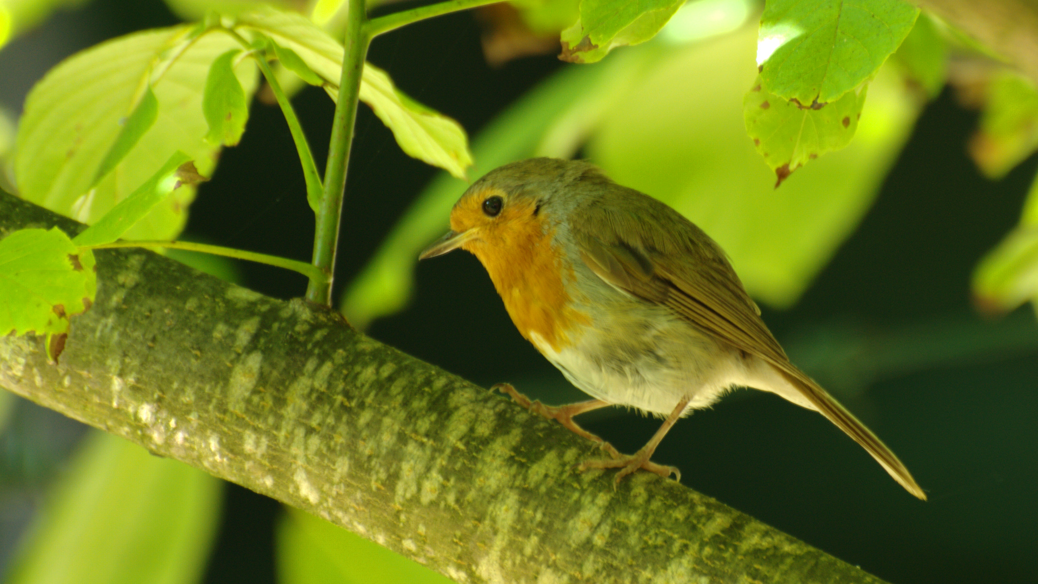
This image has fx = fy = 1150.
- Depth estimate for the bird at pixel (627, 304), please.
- ~28.6 cm
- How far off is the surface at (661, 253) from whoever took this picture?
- ~30.3 cm
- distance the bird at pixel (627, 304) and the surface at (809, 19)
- ~11.4 cm
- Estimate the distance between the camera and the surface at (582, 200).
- ~31.5 cm
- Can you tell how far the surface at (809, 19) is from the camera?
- ~18.4 cm
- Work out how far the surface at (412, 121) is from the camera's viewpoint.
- ~24.3 cm
